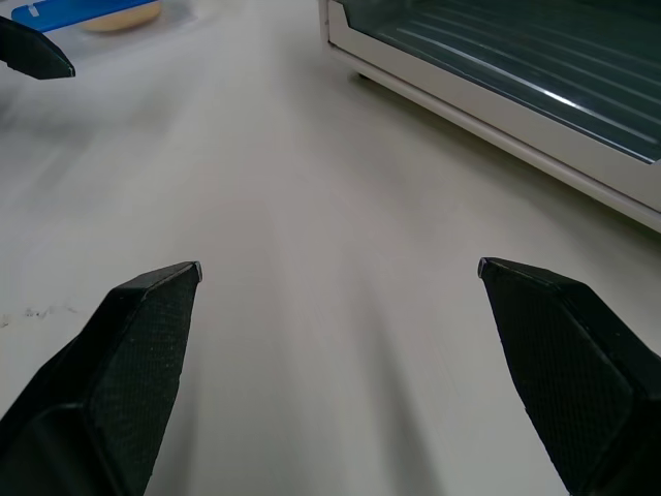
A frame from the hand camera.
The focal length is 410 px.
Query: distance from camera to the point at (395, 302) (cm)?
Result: 17.8 centimetres.
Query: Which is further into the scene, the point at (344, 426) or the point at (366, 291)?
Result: The point at (366, 291).
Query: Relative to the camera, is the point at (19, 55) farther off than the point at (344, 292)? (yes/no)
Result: Yes.
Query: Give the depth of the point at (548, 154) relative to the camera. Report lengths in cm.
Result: 19.7 centimetres.
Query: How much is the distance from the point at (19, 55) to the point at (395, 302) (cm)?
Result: 27.1 centimetres.
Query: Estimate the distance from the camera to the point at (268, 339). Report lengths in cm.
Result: 16.9 centimetres.
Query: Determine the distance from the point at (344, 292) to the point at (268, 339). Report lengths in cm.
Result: 3.9 centimetres.
